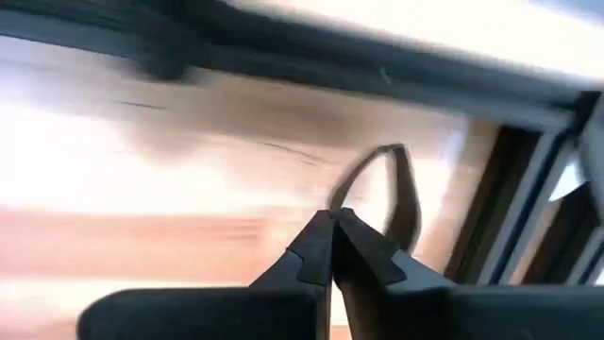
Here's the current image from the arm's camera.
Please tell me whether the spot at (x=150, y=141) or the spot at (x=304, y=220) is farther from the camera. spot at (x=304, y=220)
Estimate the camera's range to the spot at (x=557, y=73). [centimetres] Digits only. 12.2
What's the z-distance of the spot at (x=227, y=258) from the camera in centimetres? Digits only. 14.1
